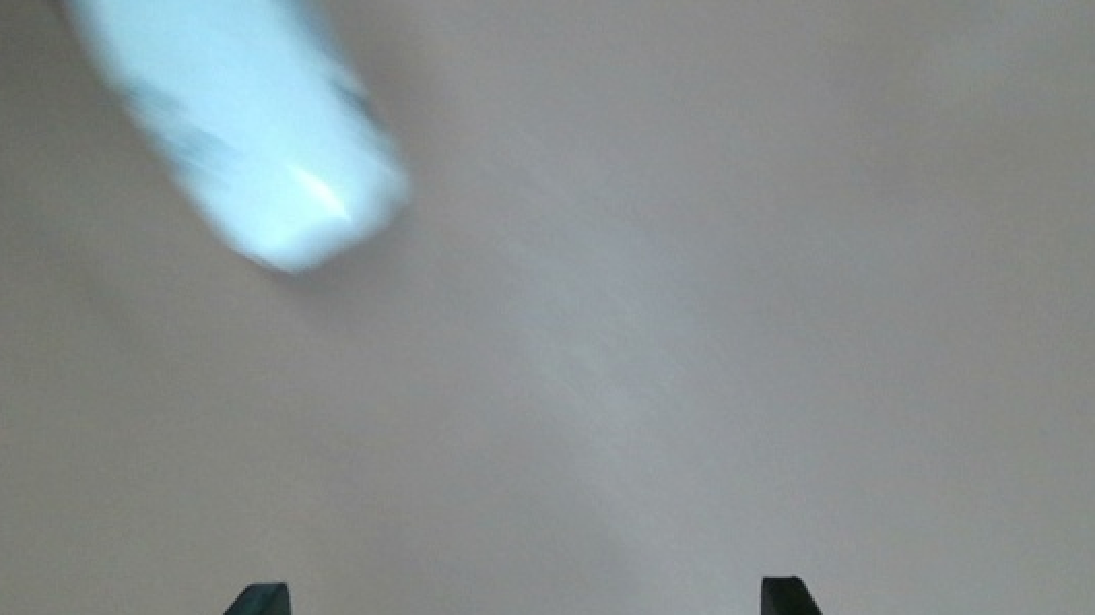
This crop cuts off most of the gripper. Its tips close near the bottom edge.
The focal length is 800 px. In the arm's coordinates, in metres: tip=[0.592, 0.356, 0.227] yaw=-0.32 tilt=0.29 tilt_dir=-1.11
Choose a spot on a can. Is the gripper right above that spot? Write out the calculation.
Can: at (205, 50)
Spot straight below the gripper: (452, 277)
Error right in the image ≈ -0.086 m
Error up in the image ≈ 0.105 m
Image right, in the arm's axes = (cos(yaw), sin(yaw)) = (cos(-0.32), sin(-0.32)) = (0.949, -0.315)
Image up, in the arm's axes = (-sin(yaw), cos(yaw)) = (0.315, 0.949)
Move = error right × image right + error up × image up = -0.086 × (0.949, -0.315) + 0.105 × (0.315, 0.949) = (-0.049, 0.127) m
New position = tip + move = (0.592, 0.356) + (-0.049, 0.127) = (0.543, 0.483) m
Distance to move = √((-0.049)² + 0.127²) = 0.136 m
Lined up (within 0.02 m)? 0.136 ≥ 0.02, so no
